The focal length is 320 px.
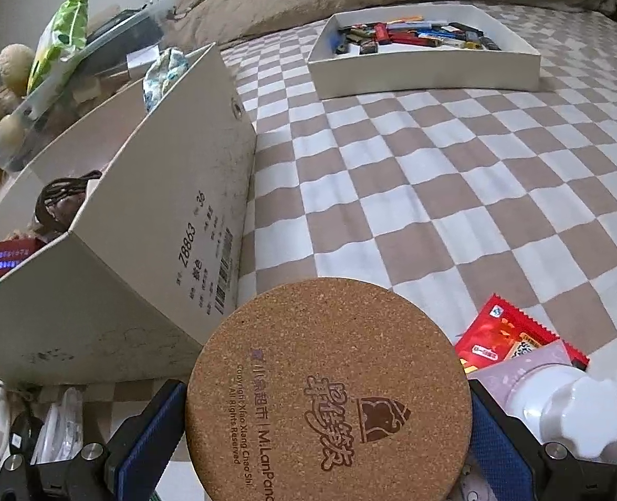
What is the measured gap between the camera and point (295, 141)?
29.8 cm

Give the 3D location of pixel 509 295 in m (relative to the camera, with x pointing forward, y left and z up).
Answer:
(0.145, -0.104, -0.021)

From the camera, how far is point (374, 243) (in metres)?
0.191

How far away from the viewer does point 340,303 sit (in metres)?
0.104

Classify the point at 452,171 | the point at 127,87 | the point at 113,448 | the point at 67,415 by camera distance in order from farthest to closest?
the point at 127,87
the point at 452,171
the point at 67,415
the point at 113,448

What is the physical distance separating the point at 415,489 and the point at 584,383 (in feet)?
0.217

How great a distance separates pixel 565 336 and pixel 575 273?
42 millimetres

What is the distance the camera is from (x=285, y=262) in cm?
20.1

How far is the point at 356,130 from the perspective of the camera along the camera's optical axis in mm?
283

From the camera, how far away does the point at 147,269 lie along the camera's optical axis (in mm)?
118

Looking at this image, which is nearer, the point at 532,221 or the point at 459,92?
the point at 532,221

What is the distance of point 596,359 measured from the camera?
105mm

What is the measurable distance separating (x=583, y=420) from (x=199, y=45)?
0.982 meters

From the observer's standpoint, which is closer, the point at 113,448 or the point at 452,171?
the point at 113,448

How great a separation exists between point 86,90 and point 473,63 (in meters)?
0.480

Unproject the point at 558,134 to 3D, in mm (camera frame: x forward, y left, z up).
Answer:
(215, -221, 114)

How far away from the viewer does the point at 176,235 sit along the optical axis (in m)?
0.145

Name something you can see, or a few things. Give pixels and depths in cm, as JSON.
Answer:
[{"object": "white-capped bottle", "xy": [567, 407], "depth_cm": 6.8}, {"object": "box", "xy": [152, 245], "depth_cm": 12.5}, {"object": "red packet", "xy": [504, 340], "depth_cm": 12.6}, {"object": "round cork coaster", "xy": [329, 415], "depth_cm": 8.7}]
